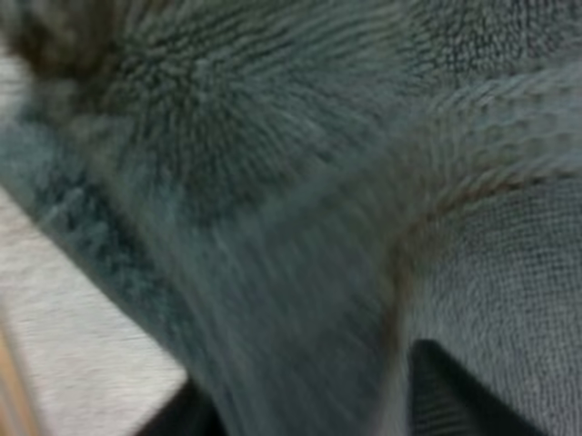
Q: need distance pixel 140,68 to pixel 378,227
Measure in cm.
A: 5.8 centimeters.
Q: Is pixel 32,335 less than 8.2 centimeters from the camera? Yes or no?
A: No.
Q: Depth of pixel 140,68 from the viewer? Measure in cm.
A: 10.9 centimeters.
